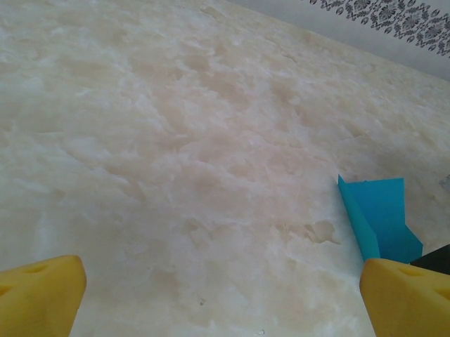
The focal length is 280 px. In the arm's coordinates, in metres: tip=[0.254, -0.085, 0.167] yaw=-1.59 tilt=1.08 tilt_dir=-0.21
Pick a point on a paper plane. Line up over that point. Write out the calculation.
Paper plane: pixel (380, 217)
Going straight down, the gripper lands at: (155, 317)
Gap right in the image ≈ 0.253 m
Gap up in the image ≈ 0.116 m
Image right, in the arm's axes = (cos(yaw), sin(yaw)) = (cos(-1.59), sin(-1.59)) = (-0.019, -1.000)
Image up, in the arm's axes = (-sin(yaw), cos(yaw)) = (1.000, -0.019)
Move = gap right · image right + gap up · image up = 0.253 · (-0.019, -1.000) + 0.116 · (1.000, -0.019) = (0.111, -0.255) m
New position = tip + move = (0.254, -0.085) + (0.111, -0.255) = (0.365, -0.340) m
Distance to move = √(0.111² + (-0.255)²) = 0.278 m
Already lined up (within 0.02 m)? 0.278 ≥ 0.02, so no
